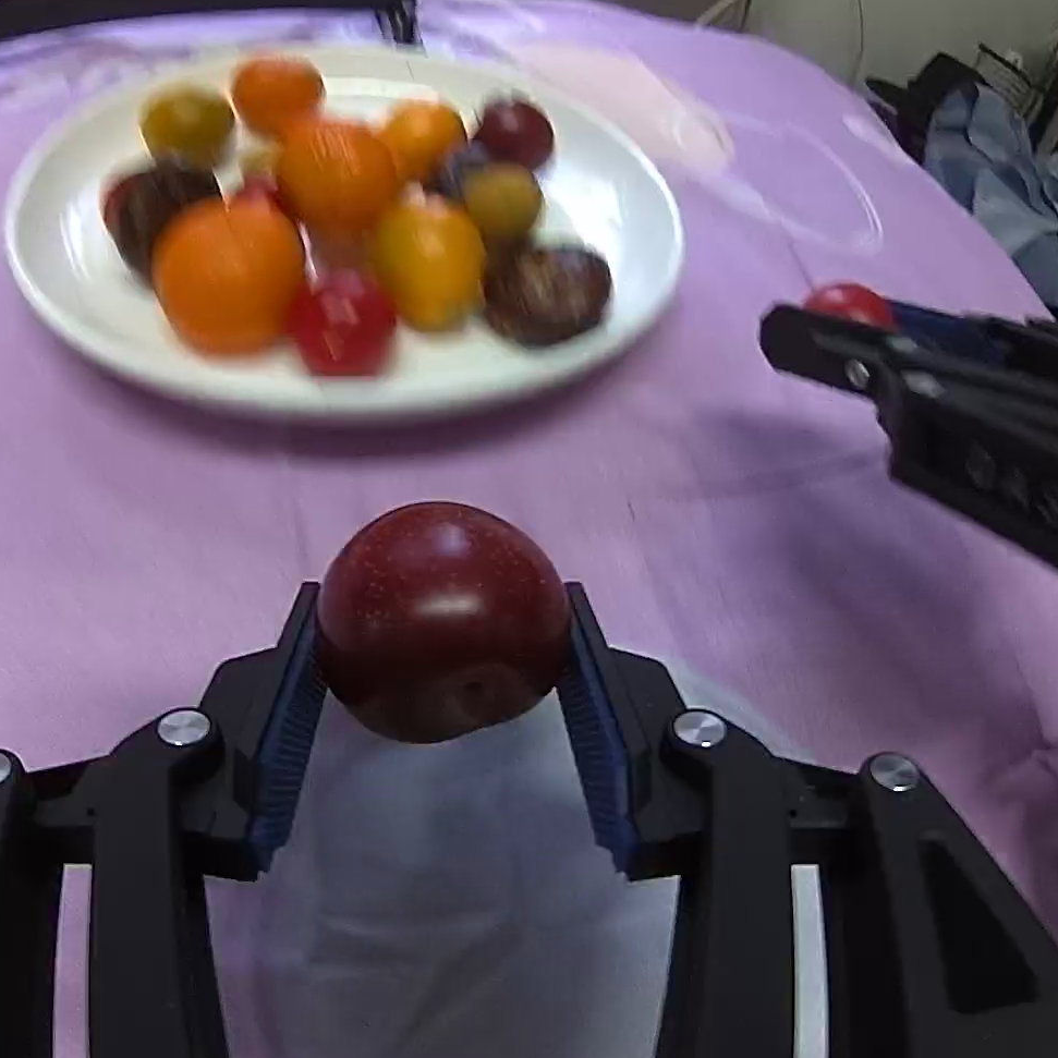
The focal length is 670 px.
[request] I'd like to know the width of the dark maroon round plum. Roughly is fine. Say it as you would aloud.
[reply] four centimetres
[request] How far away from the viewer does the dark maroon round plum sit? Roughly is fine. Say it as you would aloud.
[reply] nine centimetres
